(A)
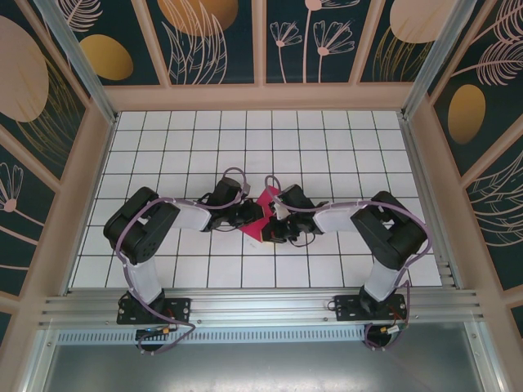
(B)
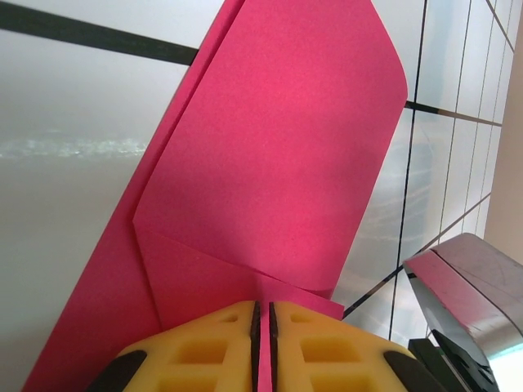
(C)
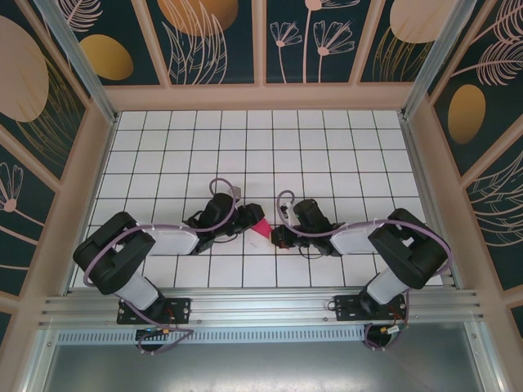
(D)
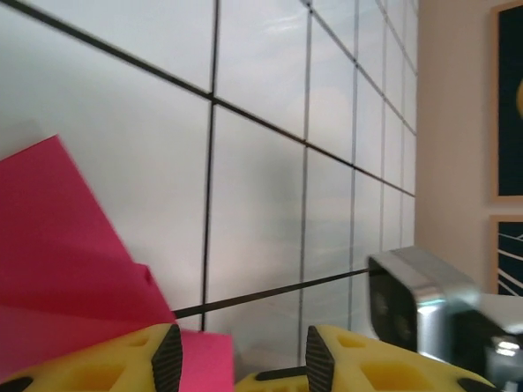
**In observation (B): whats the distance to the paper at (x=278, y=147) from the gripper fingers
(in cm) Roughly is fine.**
5

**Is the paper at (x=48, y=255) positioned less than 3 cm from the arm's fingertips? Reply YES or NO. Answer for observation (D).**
NO

